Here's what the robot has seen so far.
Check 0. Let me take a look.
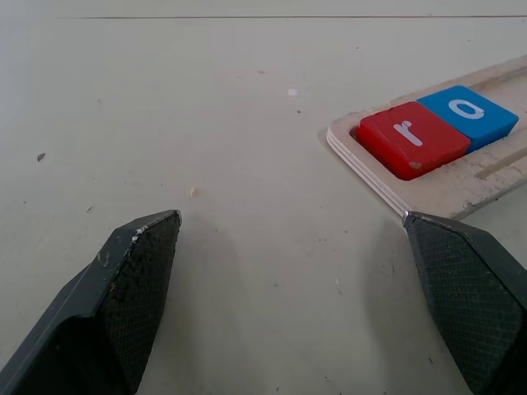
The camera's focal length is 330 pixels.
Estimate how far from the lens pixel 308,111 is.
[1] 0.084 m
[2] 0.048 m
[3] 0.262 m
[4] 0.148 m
4

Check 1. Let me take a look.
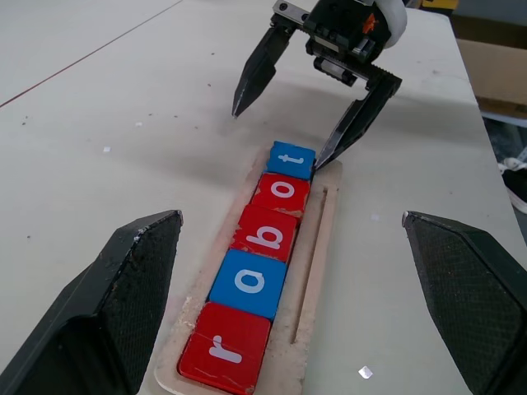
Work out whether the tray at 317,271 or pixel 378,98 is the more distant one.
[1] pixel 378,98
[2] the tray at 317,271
1

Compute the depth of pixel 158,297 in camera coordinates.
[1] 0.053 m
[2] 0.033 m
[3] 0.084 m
3

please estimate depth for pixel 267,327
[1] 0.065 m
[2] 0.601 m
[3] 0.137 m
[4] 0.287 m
3

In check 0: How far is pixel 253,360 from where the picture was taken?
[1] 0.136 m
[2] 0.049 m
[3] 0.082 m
3

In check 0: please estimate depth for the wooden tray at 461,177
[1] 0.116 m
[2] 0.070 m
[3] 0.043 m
1

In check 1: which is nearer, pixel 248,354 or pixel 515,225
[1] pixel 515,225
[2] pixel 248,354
2

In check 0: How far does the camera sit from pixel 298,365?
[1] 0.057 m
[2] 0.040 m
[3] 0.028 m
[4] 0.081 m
4

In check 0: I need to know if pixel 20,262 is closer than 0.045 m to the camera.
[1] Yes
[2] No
2

